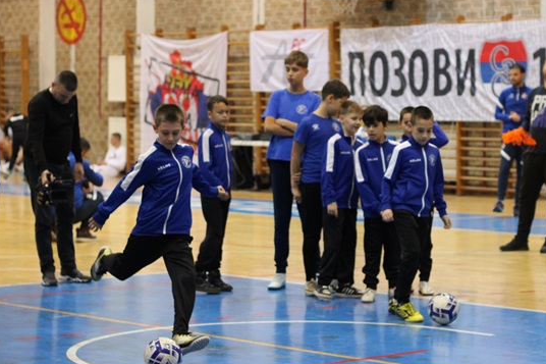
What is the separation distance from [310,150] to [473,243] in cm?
448

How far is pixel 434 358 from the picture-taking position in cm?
756

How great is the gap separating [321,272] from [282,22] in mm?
14098

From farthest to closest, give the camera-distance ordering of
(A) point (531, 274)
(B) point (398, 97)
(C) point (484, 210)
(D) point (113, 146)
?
(D) point (113, 146) → (B) point (398, 97) → (C) point (484, 210) → (A) point (531, 274)

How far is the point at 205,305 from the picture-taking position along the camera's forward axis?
9866 millimetres

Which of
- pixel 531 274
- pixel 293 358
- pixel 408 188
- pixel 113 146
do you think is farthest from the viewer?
pixel 113 146

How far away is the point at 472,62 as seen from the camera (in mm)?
20882

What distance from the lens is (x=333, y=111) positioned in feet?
33.2

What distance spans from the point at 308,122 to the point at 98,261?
256 centimetres

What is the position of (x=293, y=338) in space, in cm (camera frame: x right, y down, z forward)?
(14, 103, 833)

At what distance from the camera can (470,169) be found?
21.5 m

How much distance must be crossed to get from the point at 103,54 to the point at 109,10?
967 mm

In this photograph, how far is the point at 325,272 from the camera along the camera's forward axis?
33.3 ft

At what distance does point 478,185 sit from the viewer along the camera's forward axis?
70.6 ft

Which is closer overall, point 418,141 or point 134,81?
point 418,141

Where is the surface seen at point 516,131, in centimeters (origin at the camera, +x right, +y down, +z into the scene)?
(310, -65, 1584)

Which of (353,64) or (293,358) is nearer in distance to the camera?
(293,358)

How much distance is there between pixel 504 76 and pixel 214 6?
7057 millimetres

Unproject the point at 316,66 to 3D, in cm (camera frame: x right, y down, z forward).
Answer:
(78, -208, 2261)

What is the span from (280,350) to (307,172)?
264cm

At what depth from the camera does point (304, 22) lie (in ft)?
76.2

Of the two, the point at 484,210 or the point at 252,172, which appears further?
the point at 252,172

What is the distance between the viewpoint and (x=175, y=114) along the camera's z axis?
780cm
